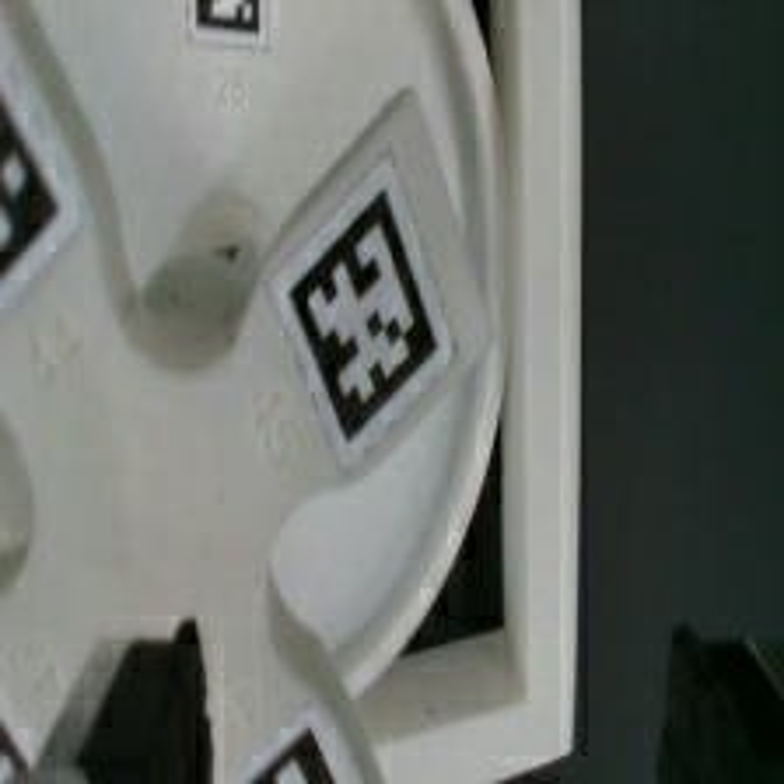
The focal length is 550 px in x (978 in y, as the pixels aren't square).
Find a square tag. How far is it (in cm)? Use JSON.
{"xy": [362, 316], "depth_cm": 10.0}
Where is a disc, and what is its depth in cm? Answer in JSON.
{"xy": [246, 141], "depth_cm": 19.7}
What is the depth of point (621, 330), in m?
0.234
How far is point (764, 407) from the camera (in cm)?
25.2
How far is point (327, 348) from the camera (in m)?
0.100
